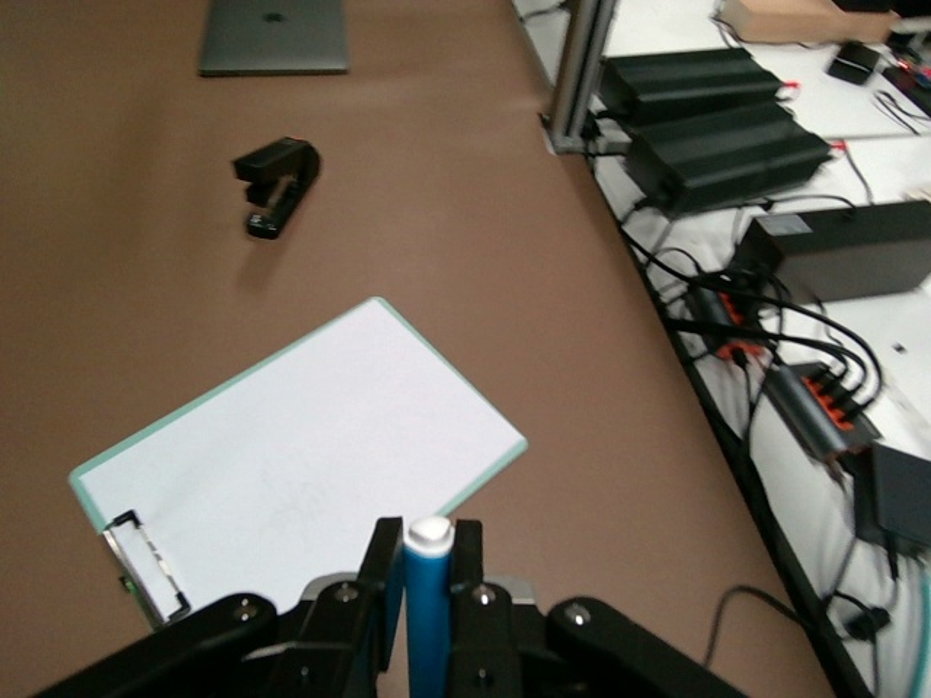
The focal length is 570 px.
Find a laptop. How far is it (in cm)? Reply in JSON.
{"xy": [256, 37], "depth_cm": 85.8}
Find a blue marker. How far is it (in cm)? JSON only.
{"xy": [428, 541], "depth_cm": 15.0}
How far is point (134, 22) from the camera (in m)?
0.871
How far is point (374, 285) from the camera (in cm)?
59.4
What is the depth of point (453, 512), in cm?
45.7
